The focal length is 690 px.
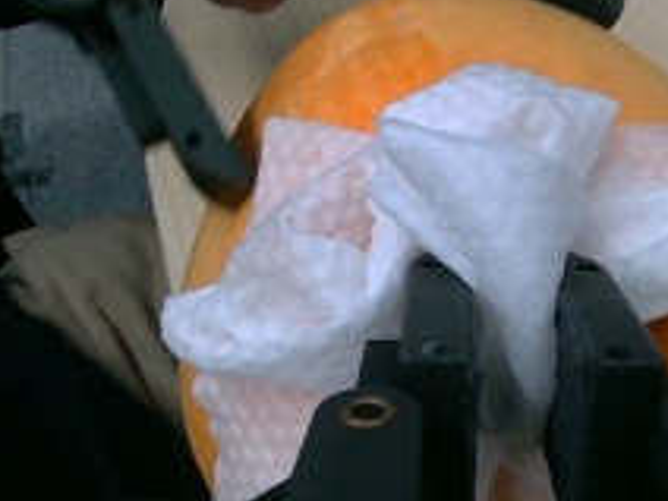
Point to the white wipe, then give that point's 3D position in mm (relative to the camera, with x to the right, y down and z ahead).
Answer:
(508, 206), at (22, -6, 85)

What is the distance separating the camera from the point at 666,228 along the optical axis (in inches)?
3.65

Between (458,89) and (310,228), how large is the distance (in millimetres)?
29

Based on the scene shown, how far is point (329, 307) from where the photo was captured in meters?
0.094

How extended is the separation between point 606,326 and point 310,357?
40mm

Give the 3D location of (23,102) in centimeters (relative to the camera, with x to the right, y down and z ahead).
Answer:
(-62.5, -30.3, 150.2)

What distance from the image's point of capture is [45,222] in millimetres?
1293

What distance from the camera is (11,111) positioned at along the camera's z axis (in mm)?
1496

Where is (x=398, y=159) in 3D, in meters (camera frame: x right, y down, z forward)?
(0.009, -0.012, 0.091)

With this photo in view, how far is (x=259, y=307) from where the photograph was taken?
95 millimetres

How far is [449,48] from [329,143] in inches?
1.25

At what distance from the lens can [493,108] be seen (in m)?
0.092

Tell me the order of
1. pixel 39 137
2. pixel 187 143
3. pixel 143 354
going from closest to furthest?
pixel 187 143 < pixel 143 354 < pixel 39 137

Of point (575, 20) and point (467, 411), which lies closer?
point (467, 411)

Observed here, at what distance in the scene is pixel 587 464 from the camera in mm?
70

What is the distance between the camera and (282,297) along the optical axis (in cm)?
9.5

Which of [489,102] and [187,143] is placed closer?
[489,102]

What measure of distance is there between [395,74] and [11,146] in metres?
1.461
